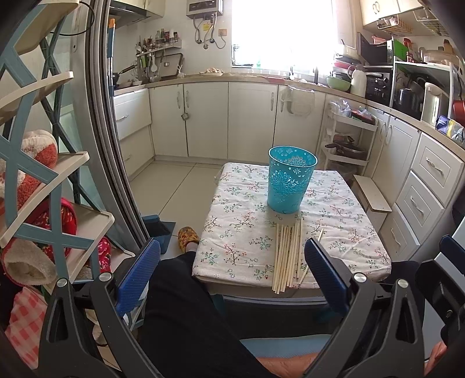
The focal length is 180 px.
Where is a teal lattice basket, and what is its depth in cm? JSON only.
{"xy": [296, 174], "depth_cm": 40.2}
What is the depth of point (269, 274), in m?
0.328
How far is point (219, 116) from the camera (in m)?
1.332
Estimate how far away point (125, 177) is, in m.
0.452
